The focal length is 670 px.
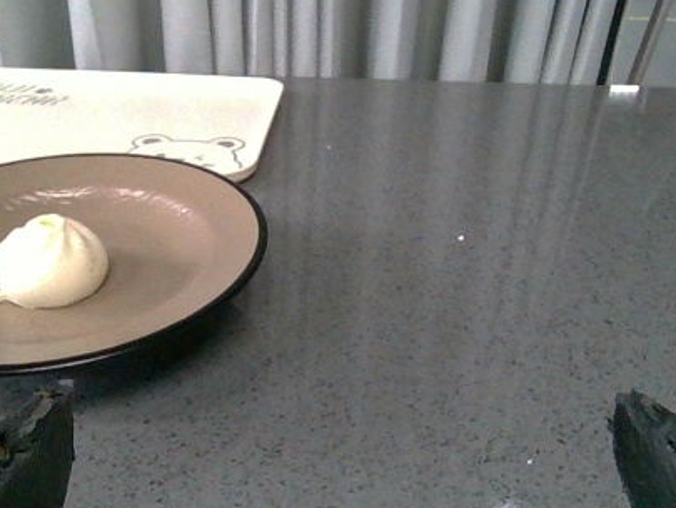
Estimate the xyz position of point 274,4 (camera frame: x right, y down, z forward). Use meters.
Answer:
(-0.074, -0.286, 0.759)

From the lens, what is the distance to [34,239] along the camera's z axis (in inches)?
12.64

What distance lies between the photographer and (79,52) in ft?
2.554

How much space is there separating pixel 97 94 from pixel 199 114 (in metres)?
0.136

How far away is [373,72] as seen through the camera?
82.7 cm

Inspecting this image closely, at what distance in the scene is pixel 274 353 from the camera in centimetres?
34.4

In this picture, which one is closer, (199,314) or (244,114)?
(199,314)

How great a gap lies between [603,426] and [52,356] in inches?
9.61

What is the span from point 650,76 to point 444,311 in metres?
0.635

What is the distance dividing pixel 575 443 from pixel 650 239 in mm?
228

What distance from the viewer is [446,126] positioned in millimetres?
678

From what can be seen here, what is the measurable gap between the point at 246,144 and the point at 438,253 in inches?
9.04

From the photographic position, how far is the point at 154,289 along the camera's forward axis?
13.71 inches

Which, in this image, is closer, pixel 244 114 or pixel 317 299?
pixel 317 299

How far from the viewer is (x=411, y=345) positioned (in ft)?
1.171

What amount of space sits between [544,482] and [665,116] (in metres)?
0.564

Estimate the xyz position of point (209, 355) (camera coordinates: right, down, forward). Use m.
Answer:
(-0.067, 0.052, 0.339)

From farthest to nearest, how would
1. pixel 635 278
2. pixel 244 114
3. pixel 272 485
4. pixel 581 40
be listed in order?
pixel 581 40
pixel 244 114
pixel 635 278
pixel 272 485

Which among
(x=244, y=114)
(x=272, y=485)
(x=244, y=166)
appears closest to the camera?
(x=272, y=485)

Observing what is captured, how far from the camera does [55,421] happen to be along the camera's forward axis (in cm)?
9.1

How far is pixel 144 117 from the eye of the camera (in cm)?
64.7

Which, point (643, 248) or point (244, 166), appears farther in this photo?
point (244, 166)

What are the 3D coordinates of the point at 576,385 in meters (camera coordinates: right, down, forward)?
(0.116, 0.064, 0.337)
